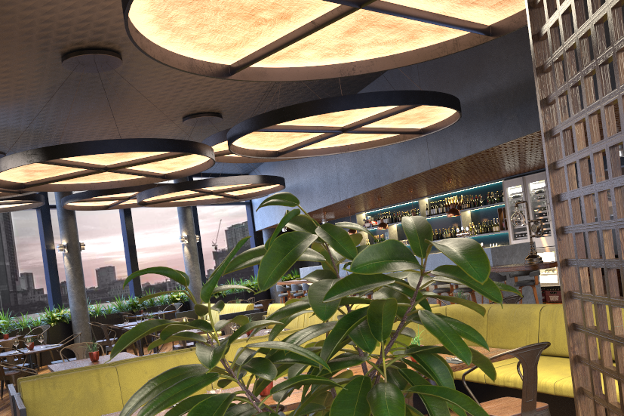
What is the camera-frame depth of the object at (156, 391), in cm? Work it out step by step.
Opposite edges: (169, 382), (146, 405)
Physical span across the line of sight ≈ 20.0 cm
Span in pixels = √((169 - 146)² + (405 - 382)²) = 33 px
Focal length ≈ 670 px
Distance from the camera = focal length · physical span / span in pixels = 670 · 20.0 / 33 = 406.1 cm
